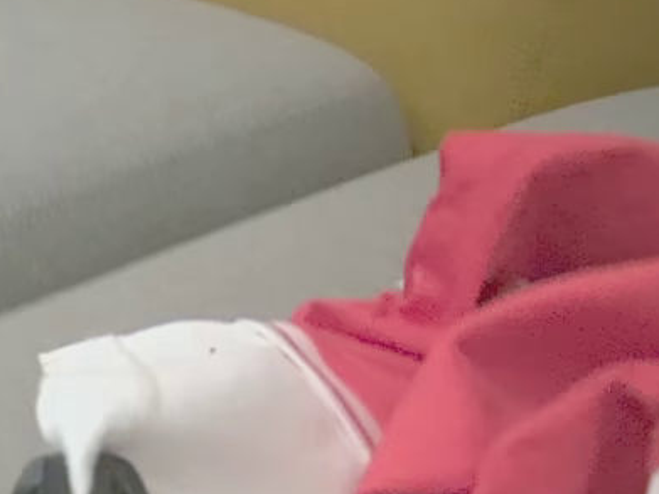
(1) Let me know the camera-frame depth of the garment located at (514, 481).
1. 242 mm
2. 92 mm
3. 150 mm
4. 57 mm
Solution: 3
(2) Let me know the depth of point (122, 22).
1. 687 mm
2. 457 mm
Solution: 1
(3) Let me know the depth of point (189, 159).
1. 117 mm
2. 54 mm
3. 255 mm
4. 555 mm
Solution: 4
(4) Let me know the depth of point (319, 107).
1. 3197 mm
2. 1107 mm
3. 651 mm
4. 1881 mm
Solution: 3
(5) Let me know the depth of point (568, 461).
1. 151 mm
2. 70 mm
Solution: 1
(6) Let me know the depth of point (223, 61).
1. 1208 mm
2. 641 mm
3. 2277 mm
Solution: 2
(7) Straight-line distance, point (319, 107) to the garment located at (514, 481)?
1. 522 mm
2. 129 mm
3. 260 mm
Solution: 1
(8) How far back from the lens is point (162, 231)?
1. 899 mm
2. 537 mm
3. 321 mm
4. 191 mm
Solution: 2
